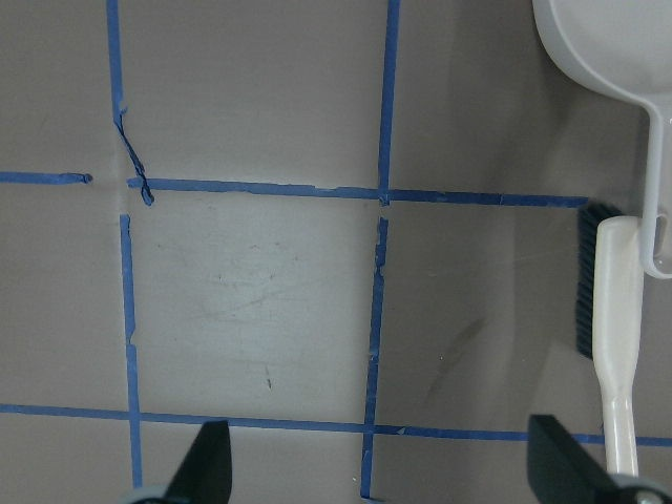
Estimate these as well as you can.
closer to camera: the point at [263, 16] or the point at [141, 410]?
point at [263, 16]
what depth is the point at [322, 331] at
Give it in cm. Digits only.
47.5
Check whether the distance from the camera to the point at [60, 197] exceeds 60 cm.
no
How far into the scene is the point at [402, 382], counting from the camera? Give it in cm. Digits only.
48.5
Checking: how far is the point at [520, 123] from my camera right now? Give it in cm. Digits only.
42.8
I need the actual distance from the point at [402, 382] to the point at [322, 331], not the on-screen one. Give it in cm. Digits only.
9.6
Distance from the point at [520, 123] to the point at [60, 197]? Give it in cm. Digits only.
42.2
